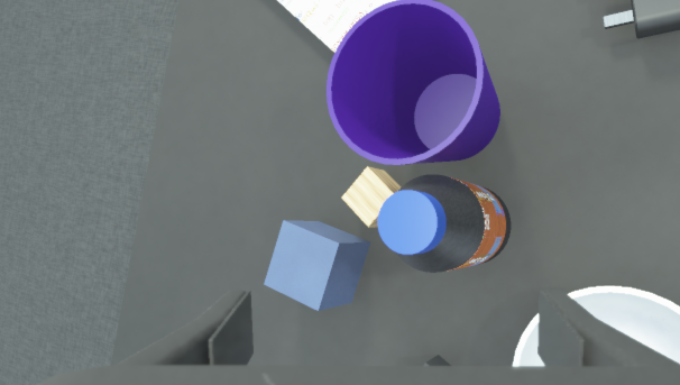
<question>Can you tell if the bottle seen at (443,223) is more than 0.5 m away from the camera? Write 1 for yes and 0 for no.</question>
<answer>0</answer>
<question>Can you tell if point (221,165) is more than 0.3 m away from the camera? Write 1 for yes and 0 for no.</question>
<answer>1</answer>
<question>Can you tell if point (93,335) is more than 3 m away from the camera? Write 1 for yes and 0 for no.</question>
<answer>0</answer>
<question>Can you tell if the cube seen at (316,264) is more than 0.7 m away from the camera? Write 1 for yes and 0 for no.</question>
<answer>0</answer>
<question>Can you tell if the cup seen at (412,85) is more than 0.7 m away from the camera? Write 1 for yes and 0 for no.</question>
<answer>0</answer>
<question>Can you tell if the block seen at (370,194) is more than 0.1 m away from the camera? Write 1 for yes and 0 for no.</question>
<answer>1</answer>
